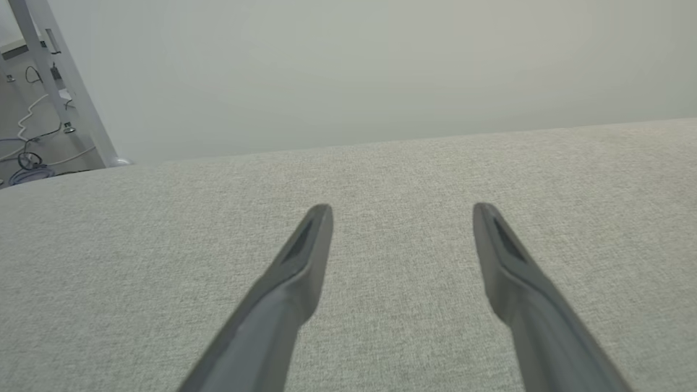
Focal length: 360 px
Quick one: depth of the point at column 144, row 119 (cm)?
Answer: 60.8
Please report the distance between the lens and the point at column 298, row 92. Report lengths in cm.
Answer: 58.5
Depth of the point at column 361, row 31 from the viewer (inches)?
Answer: 20.9
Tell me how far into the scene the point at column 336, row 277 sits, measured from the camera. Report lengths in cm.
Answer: 22.1
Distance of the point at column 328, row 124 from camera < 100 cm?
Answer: Yep.
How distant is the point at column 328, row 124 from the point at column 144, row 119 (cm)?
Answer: 30.0
